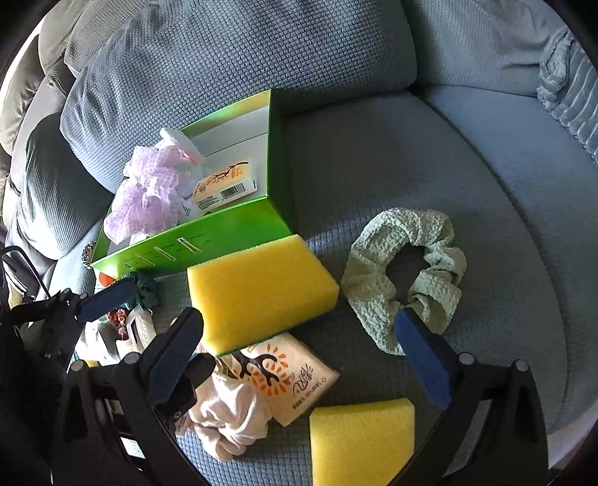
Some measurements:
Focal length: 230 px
- What distance is the pale green scrunchie at (404, 269) from the camera at? Roughly is fine. Spell it out.
- sixteen centimetres
- Determine whether the grey sofa seat at (429, 157) or the yellow sponge at (258, 289) is closer to the camera.
- the yellow sponge
- Is point (415, 186) further away from the camera than the cream scrunchie at (228, 415)? Reply YES or NO.
- YES
- What depth would a depth sensor at the camera report for point (160, 359)? Roughly is fine. Spell it out.
- six centimetres
- Distance of point (234, 317) from the lens? Roughly is fine. Spell it out.
- twelve centimetres
- distance camera point (336, 49)
Roughly is fine. Spell it out.
- twenty-one centimetres
